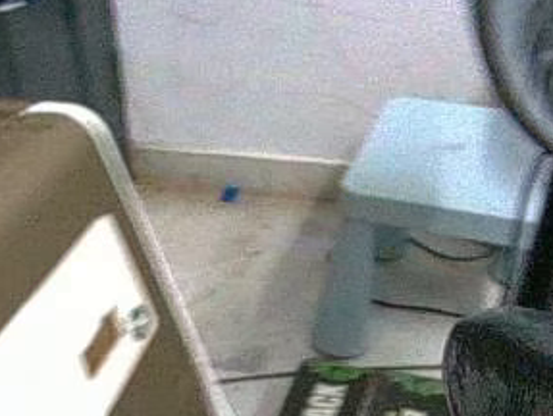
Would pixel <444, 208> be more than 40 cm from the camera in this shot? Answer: yes
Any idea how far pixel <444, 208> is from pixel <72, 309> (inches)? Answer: Looks like 31.0 in.
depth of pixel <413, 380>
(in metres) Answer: Around 0.901 m.
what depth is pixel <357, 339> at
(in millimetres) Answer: 1117 mm or so.
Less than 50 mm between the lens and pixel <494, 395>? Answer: no
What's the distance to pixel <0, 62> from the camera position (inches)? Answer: I'd estimate 41.4 in.
